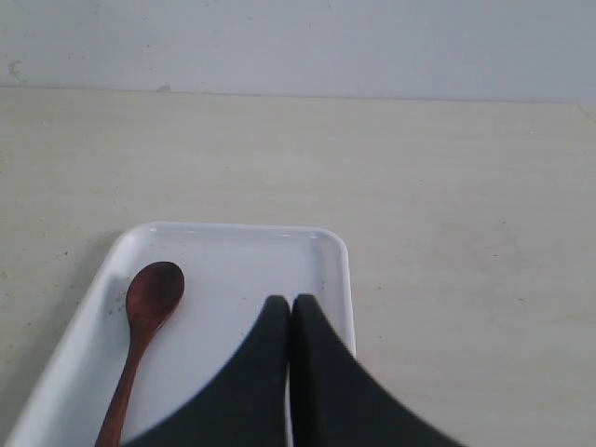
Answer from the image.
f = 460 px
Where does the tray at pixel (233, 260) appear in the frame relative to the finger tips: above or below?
above
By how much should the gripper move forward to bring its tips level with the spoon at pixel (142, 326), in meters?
0.165
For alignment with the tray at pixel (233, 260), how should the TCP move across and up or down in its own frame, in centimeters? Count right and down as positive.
(-5.0, 10.6)
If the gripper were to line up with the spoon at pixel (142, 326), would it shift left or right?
left
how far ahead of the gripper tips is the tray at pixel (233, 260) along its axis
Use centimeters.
24.3
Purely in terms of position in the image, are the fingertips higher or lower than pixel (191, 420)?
higher
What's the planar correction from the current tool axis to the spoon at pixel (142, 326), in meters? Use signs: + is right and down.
(-0.103, 0.116)
